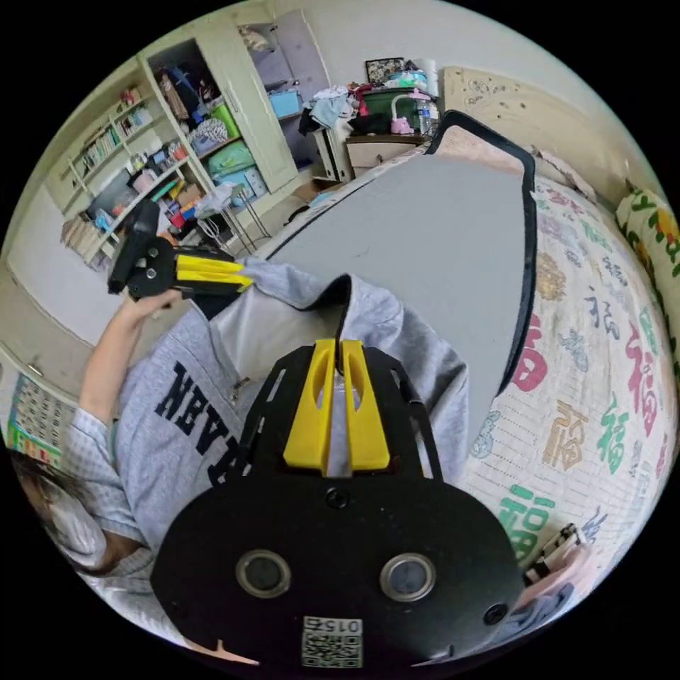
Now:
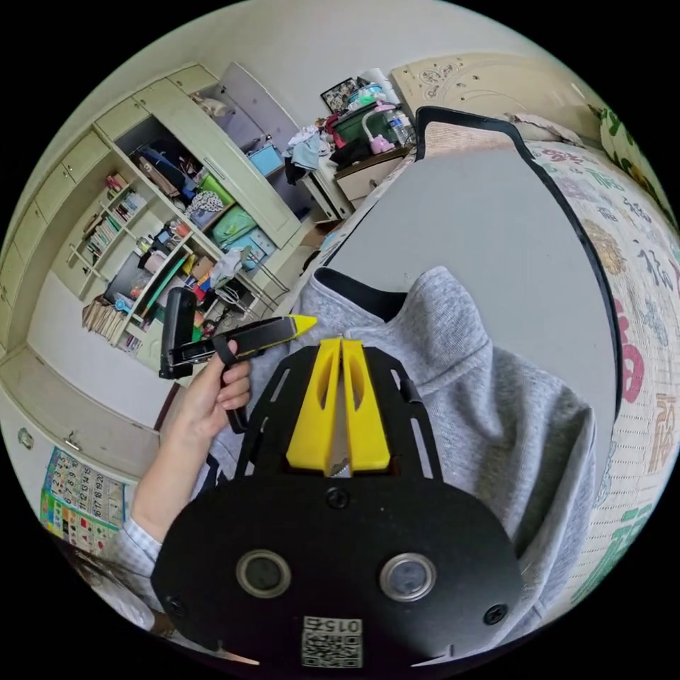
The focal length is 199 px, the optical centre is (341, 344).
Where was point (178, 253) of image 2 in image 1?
[169, 176]
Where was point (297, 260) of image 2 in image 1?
[285, 208]
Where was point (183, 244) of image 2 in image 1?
[176, 168]
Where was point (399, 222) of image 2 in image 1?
[382, 204]
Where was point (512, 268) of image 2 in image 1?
[450, 267]
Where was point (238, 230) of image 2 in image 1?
[234, 165]
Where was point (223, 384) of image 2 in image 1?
moved
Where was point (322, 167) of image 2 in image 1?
[337, 128]
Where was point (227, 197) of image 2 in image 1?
[233, 129]
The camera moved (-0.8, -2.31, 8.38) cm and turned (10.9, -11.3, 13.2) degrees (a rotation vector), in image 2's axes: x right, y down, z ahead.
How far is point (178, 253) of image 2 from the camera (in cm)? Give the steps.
Match in image 1: (169, 176)
Lens distortion: too large to triangulate
Depth by eye ≈ 130.3 cm
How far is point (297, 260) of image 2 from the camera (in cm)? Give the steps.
Match in image 1: (285, 208)
Lens distortion: too large to triangulate
Depth by eye ≈ 183.2 cm
